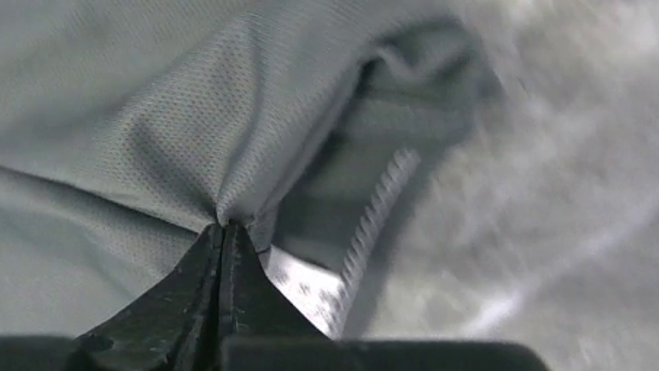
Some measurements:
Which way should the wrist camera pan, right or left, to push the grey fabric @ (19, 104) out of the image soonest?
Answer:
Right
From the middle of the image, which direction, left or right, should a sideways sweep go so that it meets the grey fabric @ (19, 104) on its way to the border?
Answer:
Left
